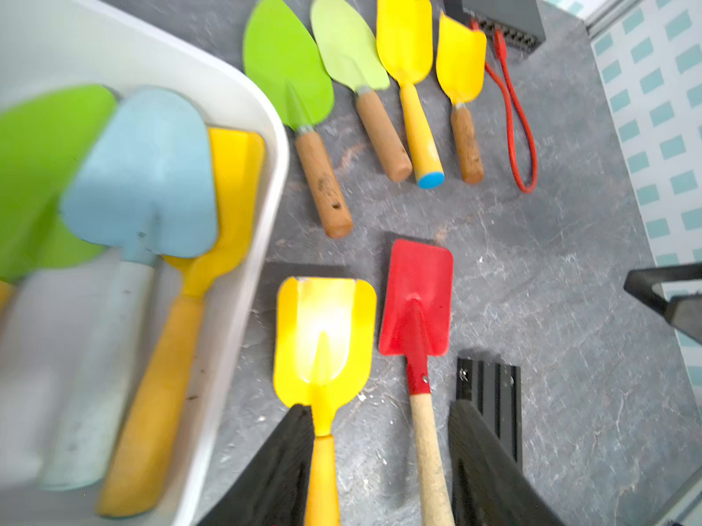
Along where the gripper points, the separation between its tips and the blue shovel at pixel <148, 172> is 11.5 cm.
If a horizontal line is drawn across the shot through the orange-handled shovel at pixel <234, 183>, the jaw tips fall below it.
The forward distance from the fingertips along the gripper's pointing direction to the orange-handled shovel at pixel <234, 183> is 13.0 cm.
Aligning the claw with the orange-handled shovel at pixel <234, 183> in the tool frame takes 9.3 cm to the left and 4.0 cm up.
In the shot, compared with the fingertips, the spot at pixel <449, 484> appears lower.
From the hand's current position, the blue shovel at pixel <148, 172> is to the left.
